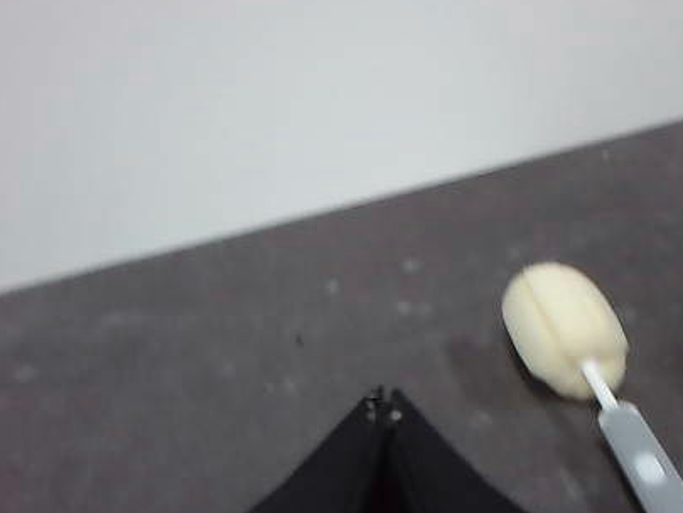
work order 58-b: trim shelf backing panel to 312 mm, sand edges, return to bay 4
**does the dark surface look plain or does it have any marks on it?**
it has some faint pale spots and smudges scattered over it.

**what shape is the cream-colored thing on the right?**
it's a rounded oval, kind of like an egg.

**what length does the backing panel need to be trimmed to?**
it needs to be trimmed to 312 mm.

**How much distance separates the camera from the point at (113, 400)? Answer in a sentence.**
The estimated depth of the point at (113, 400) from the camera is 510 millimetres.

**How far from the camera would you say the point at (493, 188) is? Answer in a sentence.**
The distance from the camera to the point at (493, 188) is 714 millimetres.

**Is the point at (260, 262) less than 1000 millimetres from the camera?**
yes

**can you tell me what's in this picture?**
a blurry view of a dark, spotted surface against a pale background, with a cream rounded object and a grey handle-like piece touching it on the right, and dark gripper tips at the bottom.

